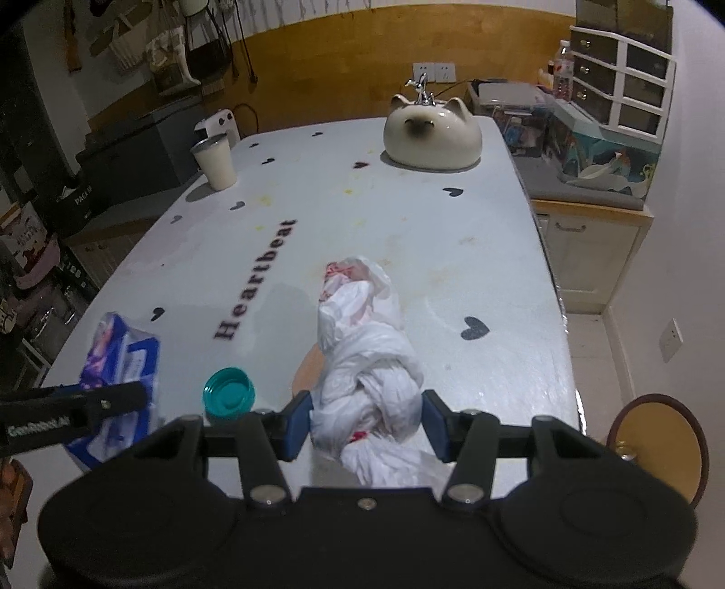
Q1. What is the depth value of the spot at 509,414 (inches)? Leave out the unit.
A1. 9.7

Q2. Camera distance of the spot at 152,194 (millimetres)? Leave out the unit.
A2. 1317

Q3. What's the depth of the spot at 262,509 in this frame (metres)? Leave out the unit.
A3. 0.051

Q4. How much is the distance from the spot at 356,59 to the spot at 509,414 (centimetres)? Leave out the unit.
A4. 143.8

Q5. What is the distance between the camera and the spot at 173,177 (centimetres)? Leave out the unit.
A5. 125.0

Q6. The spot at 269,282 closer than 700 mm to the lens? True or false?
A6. true

